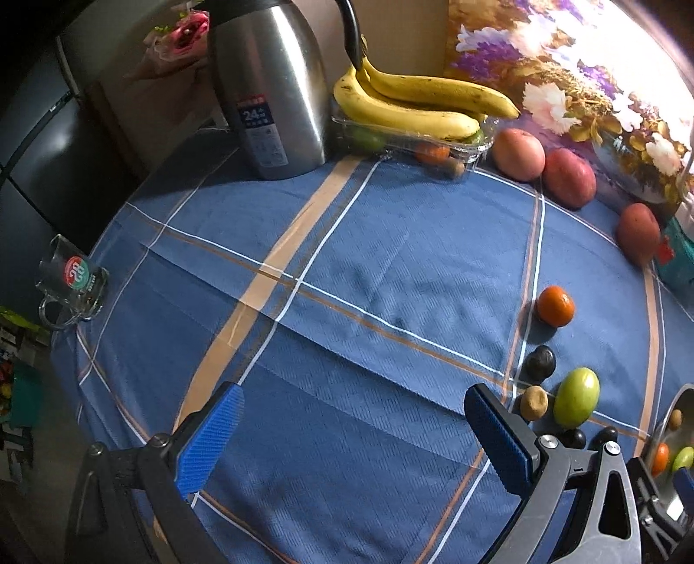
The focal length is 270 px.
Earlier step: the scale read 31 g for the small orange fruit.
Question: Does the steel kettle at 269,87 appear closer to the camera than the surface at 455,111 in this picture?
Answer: Yes.

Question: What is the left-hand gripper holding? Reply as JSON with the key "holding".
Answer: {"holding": null}

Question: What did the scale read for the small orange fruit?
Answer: 31 g

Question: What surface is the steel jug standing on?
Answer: It stands on a table covered with a blue cloth with white and brown stripes.

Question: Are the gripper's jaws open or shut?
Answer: The gripper's jaws are open.

